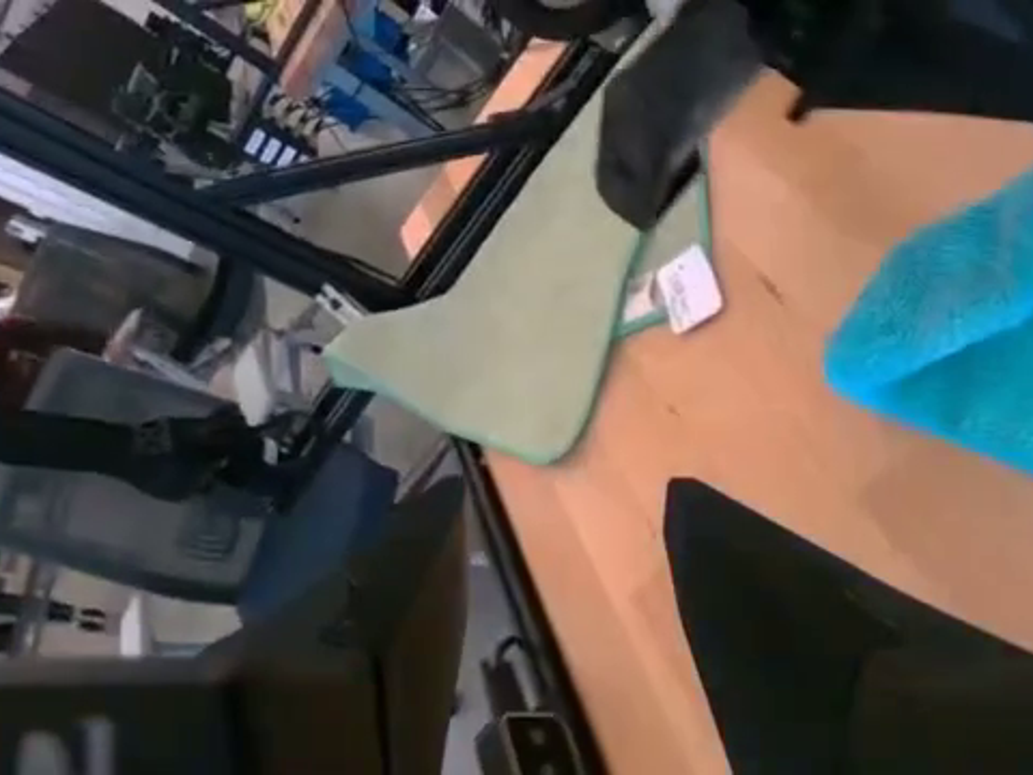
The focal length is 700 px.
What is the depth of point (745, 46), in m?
0.169
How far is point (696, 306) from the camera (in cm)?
42.7
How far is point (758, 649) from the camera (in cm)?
7.7
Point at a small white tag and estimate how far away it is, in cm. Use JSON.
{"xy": [687, 289], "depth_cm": 43.6}
